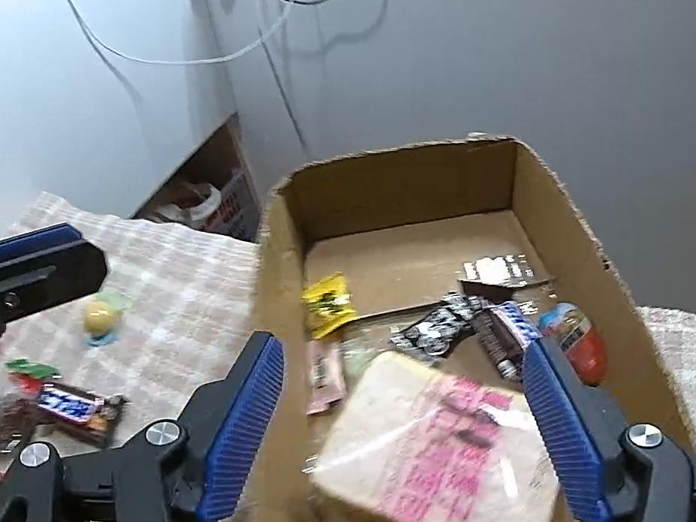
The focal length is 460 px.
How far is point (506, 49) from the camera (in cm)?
55.6
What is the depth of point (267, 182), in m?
0.879
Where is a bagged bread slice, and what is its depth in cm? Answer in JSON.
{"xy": [444, 457], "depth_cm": 17.1}
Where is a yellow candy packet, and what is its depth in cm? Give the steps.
Location: (327, 300)
Edge pixels: (307, 313), (350, 298)
Apparent span = √((350 - 307)² + (313 - 298)²) = 46 px
Physical span ≈ 2.7 cm
Distance from the camera = focal length · physical span / apparent span = 460 · 2.7 / 46 = 27.0 cm
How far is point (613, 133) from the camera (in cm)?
57.5
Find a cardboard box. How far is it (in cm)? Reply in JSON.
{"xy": [398, 222], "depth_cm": 32.8}
